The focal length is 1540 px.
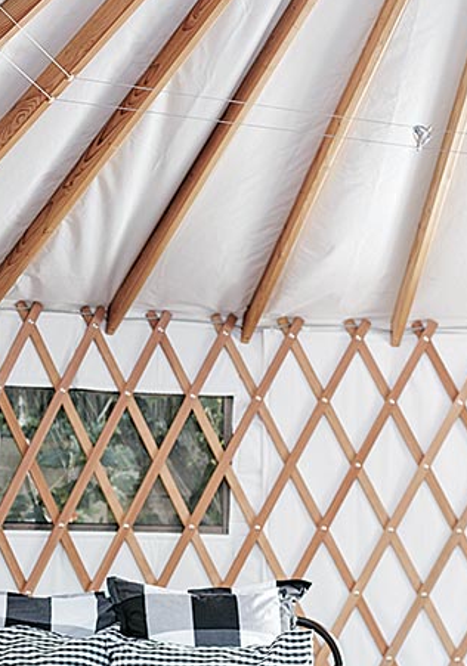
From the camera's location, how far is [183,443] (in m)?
5.60

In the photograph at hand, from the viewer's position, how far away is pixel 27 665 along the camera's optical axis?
4210 millimetres

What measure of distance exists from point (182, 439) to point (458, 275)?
114 centimetres

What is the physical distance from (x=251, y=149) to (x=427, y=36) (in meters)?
0.67

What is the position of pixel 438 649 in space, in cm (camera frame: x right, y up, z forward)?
(73, -114, 555)

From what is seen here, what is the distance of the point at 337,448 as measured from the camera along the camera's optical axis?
5.66m

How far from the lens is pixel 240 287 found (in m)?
5.50

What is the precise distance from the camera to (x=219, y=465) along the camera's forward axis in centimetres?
555

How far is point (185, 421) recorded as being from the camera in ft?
18.3

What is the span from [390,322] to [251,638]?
1480 mm

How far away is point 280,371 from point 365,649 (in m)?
1.06

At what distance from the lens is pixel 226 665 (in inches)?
170

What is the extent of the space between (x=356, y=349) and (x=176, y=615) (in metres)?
1.39

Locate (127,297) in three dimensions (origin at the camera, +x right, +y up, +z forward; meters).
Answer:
(-0.37, 0.12, 5.36)

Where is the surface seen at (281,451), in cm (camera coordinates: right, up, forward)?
(17, -43, 560)

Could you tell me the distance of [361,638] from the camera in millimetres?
5565

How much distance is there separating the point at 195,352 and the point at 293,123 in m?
1.21

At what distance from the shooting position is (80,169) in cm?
474
